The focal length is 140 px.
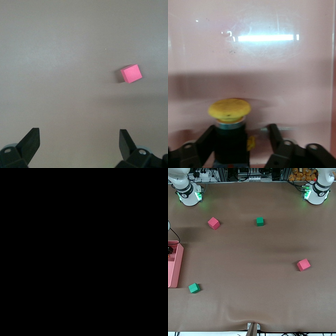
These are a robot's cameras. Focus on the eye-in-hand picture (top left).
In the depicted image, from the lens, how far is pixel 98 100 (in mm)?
627

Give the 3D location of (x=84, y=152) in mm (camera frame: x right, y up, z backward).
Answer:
(3, -341, -666)

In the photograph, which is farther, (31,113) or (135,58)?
(31,113)

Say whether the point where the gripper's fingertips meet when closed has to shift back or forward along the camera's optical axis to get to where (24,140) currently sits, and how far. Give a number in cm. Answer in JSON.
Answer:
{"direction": "back", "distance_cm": 4.3}

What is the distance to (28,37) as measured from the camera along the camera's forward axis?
1.980 feet

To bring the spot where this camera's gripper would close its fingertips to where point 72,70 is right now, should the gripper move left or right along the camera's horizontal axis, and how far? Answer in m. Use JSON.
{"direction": "left", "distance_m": 0.046}

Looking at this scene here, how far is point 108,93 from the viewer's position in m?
0.620

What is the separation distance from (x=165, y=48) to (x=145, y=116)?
31.9 cm

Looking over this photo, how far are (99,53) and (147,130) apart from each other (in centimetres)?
43.2

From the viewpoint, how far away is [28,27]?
598 mm

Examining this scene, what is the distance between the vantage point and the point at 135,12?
56.8 cm

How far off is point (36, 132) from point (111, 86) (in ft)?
1.654

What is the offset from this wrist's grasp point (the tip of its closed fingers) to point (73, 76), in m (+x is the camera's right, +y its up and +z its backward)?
(-0.043, 0.100, -0.453)

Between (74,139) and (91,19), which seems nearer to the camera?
(91,19)

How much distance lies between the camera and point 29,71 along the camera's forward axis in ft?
2.047

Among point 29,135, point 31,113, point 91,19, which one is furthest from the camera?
point 31,113

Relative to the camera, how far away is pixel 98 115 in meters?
0.636

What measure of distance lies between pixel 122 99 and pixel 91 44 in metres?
0.287

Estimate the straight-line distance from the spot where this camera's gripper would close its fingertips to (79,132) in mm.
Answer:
518

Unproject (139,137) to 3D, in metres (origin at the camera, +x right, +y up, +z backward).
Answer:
(0.268, -0.260, -0.641)

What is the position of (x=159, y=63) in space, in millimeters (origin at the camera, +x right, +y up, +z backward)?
(337, 93, -591)

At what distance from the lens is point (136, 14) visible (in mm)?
569

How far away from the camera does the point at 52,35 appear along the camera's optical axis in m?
0.597

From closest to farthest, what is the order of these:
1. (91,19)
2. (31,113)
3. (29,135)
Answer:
(29,135) → (91,19) → (31,113)

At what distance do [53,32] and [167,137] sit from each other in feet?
2.363

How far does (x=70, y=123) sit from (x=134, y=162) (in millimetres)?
586
